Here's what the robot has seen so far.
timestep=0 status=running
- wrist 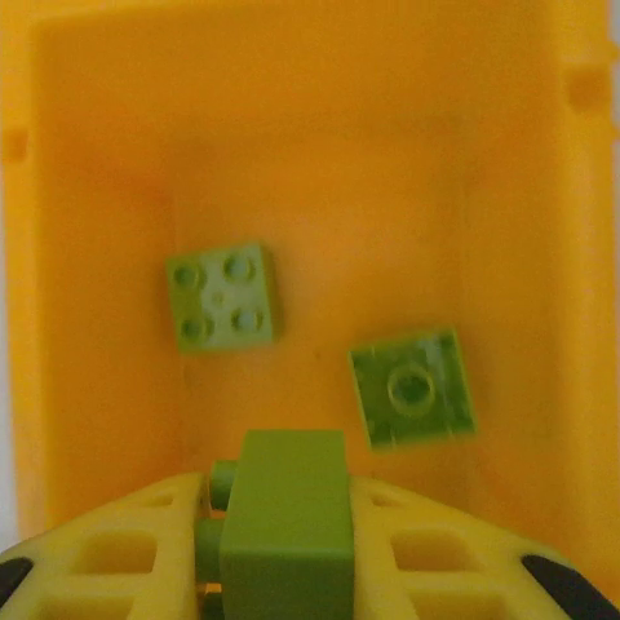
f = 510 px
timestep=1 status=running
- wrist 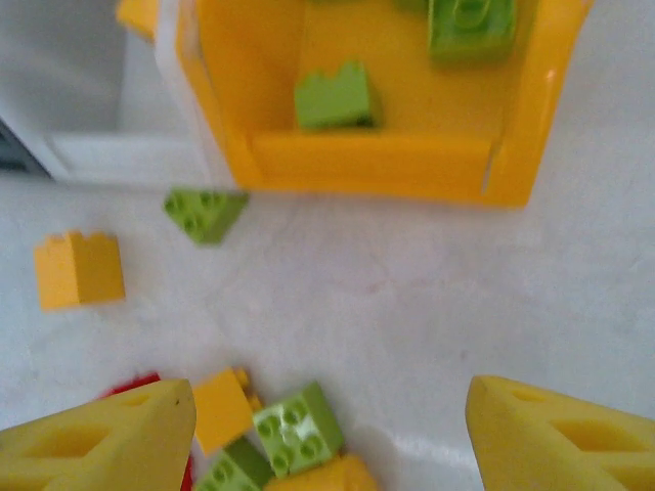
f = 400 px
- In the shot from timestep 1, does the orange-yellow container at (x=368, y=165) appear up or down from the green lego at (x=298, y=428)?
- Up
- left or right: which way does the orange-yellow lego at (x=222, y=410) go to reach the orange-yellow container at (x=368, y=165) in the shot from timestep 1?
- Right
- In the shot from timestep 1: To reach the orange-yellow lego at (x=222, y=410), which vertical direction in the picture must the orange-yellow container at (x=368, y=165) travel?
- Down
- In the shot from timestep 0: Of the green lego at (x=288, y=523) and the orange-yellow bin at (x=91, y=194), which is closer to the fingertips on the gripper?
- The green lego
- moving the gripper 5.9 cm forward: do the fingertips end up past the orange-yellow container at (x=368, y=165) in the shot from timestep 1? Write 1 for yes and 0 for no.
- 0
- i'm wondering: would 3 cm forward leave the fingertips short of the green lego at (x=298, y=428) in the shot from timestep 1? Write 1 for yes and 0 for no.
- 1
